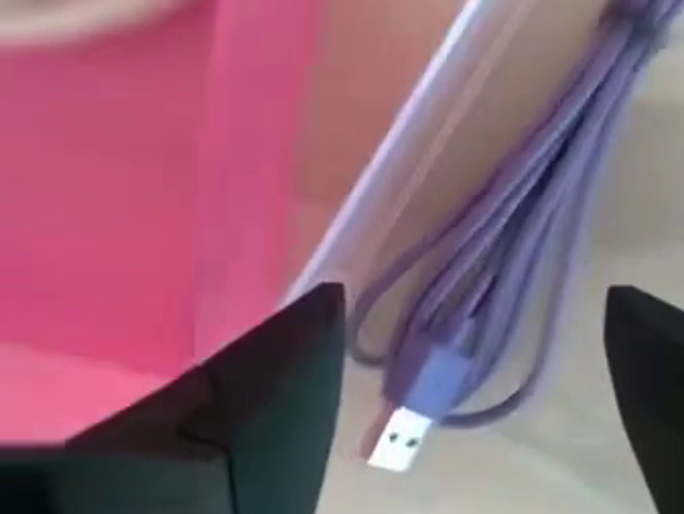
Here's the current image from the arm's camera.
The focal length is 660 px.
What is the lateral distance, with direction, from the gripper tips to the pink bin at (31, 196)?
Answer:
The left-right offset of the pink bin at (31, 196) with respect to the end effector is 0.108 m left.
Along the gripper's pointing direction, would the pink bin at (31, 196) lie beyond a 0.1 m advance? True or false?
Answer:
false
